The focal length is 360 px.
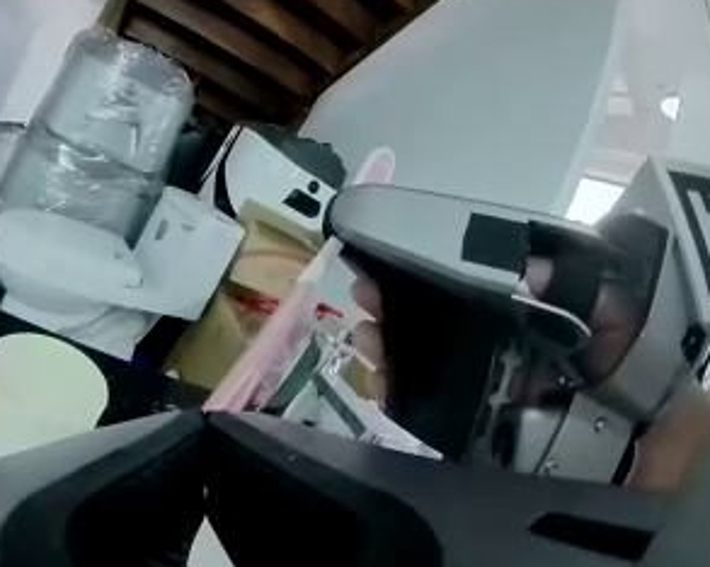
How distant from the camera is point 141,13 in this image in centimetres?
157.4

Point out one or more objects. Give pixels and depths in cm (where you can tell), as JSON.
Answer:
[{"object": "toothbrush", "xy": [260, 357]}, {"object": "cup", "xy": [27, 398], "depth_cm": 16.3}]

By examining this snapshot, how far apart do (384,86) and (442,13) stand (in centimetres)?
47.0

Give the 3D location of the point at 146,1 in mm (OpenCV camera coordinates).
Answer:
(-1008, -1570, 1425)

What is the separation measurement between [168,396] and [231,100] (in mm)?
2402

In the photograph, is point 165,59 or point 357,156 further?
point 357,156

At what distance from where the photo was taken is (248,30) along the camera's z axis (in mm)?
1768

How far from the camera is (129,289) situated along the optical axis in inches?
34.47

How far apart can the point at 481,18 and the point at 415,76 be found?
39.2 cm

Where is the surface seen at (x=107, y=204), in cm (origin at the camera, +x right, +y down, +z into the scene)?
(-86.7, -27.8, 108.5)

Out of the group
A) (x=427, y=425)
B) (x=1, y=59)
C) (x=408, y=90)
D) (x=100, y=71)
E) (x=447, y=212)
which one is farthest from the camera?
(x=1, y=59)

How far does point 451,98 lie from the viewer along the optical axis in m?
1.47

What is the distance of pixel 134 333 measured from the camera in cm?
109.8

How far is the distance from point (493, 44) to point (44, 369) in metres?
1.75

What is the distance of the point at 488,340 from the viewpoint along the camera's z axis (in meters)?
0.16

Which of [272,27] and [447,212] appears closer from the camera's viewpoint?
[447,212]

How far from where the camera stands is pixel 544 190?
3.699ft

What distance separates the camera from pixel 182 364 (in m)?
1.10
